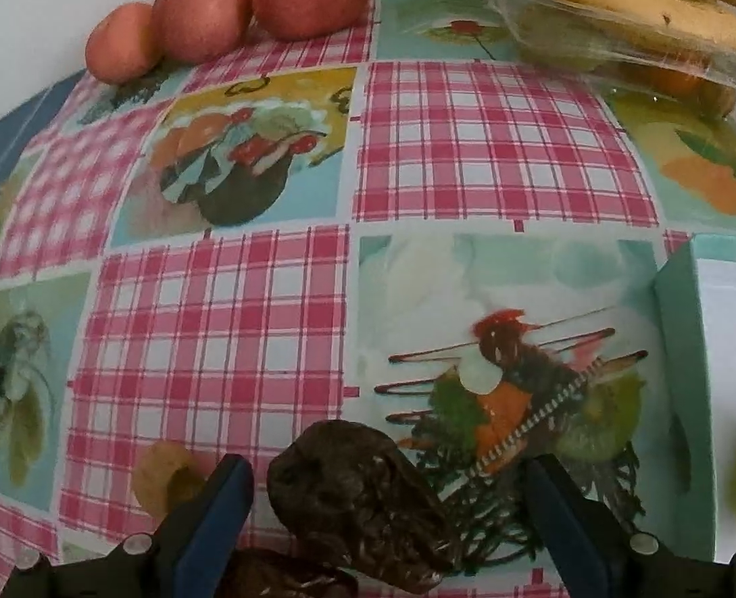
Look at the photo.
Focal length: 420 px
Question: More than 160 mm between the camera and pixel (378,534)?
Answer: No.

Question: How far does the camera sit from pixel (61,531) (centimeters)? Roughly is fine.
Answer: Roughly 12 cm from the viewpoint.

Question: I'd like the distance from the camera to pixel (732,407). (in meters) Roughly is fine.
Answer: It's about 0.10 m away.

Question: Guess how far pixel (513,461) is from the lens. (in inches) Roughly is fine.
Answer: It's 4 in away.

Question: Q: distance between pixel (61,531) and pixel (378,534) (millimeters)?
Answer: The distance is about 142 mm.

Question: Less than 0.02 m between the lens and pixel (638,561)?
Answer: No.

